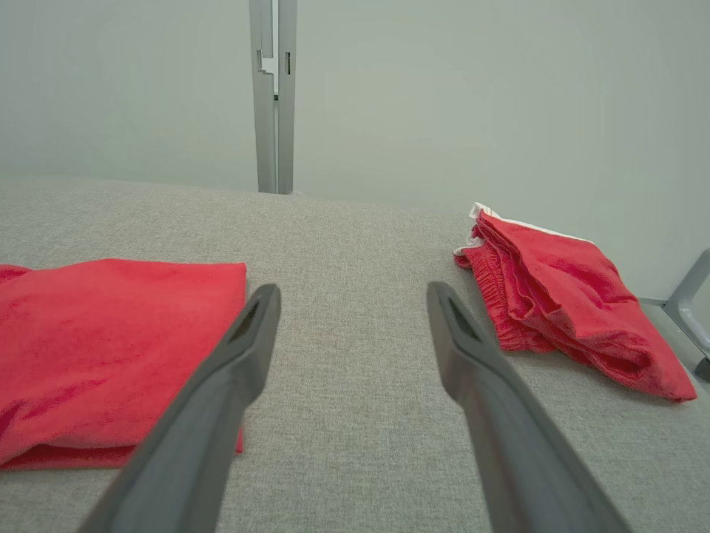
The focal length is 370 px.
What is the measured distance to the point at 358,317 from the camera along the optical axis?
28.2 centimetres

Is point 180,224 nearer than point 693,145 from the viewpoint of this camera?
Yes

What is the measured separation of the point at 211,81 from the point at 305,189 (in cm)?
26.5

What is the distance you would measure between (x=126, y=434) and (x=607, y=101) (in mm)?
849

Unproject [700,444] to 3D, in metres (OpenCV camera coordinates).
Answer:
(0.227, 0.117, 0.238)

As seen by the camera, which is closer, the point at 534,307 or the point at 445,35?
the point at 534,307

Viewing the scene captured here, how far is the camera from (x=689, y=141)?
703mm

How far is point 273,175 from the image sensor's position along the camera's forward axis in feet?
2.488

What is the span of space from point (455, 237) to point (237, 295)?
0.267 metres

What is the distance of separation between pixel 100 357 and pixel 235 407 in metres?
0.157

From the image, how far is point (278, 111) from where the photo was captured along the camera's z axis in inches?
27.17

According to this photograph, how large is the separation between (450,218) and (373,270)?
0.612 feet

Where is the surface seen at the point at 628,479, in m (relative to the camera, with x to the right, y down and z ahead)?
(0.158, 0.123, 0.211)

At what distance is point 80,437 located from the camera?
0.157m

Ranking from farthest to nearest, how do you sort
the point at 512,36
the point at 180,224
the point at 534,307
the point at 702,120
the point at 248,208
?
the point at 702,120
the point at 512,36
the point at 248,208
the point at 180,224
the point at 534,307

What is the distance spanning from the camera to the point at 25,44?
60.3 cm

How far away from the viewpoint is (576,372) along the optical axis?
0.883 ft

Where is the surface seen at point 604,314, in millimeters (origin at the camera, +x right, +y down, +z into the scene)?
(181, 35, 270)

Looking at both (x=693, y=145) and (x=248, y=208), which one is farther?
(x=693, y=145)

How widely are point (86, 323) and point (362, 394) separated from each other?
0.165m

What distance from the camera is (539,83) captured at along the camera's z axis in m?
0.656

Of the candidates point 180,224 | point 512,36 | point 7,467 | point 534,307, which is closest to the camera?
point 7,467

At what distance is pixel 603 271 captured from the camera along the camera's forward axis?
0.328 m
